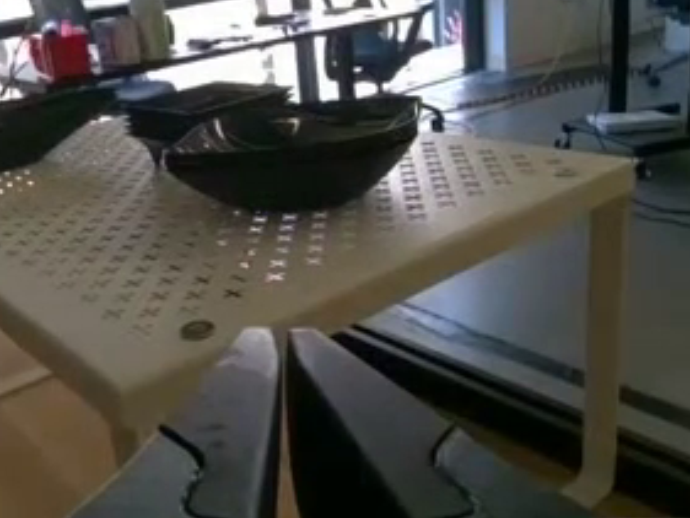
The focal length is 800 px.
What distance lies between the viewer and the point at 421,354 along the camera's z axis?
1.656 ft

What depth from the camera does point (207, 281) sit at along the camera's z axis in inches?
9.51

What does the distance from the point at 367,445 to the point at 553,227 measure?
0.24 m

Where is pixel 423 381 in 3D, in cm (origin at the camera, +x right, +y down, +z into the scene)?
(4.4, 7.3, 49.0)

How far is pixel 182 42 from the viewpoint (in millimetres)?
2903

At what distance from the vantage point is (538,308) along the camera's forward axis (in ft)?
7.81

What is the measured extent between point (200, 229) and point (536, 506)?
233 mm

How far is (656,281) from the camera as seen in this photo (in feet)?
8.29

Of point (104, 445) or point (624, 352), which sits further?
point (624, 352)

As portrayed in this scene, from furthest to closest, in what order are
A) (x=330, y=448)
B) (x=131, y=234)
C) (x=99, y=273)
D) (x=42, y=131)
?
1. (x=42, y=131)
2. (x=131, y=234)
3. (x=99, y=273)
4. (x=330, y=448)

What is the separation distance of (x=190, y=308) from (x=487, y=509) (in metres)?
0.17

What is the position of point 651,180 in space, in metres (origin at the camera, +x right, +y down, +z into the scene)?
(1.199, -0.319, 3.398)

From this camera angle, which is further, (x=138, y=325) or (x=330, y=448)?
(x=138, y=325)

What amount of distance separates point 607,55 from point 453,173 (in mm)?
3852

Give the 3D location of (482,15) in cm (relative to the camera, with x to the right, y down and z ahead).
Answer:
(85.3, -156.2, 523.3)

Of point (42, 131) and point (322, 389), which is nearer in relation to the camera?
point (322, 389)

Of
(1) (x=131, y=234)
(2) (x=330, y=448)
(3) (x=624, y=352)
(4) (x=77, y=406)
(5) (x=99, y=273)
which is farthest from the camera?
(3) (x=624, y=352)

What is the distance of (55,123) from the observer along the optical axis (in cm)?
41.0

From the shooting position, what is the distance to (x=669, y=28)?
4398 millimetres

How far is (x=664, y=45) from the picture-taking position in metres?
4.41

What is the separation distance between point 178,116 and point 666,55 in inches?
177.31

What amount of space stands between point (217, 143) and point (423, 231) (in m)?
0.08

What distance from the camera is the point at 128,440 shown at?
0.19 m
